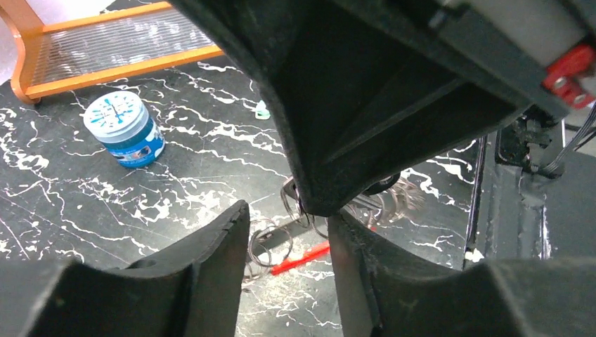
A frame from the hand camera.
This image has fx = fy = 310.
Need depth of the small blue tin from the camera.
A: 16.0 centimetres
B: 135.2 centimetres
C: 32.6 centimetres
D: 66.4 centimetres
Answer:
C
Planning a pinch grasp on the small blue tin: how wide is it?
A: 27.6 centimetres
B: 10.0 centimetres
C: 16.6 centimetres
D: 6.0 centimetres
Answer:
D
